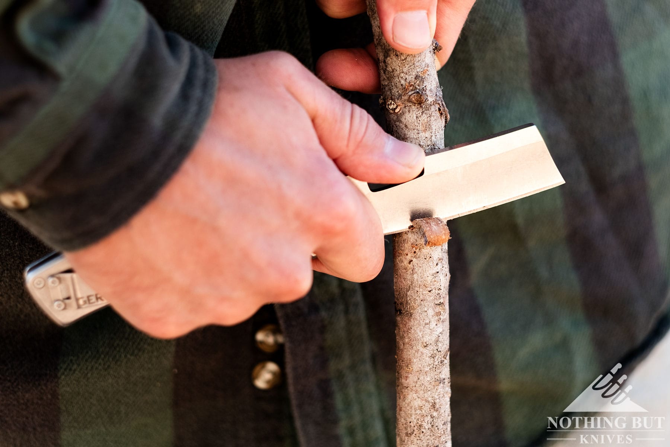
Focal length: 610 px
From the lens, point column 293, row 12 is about 283 millimeters away.
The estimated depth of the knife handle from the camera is 235 millimeters.
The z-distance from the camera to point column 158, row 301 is 208 millimeters.
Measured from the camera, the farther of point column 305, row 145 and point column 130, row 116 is point column 305, row 145.
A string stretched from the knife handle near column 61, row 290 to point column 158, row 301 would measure 52 millimeters.
